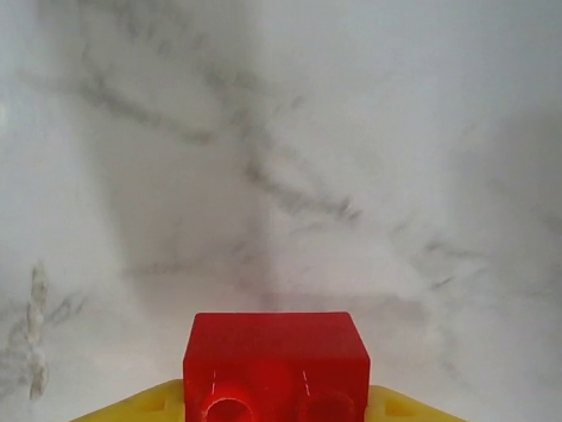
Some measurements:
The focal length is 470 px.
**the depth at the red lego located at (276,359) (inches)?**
3.0 inches

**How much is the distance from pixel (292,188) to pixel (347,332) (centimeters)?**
4.0 centimeters

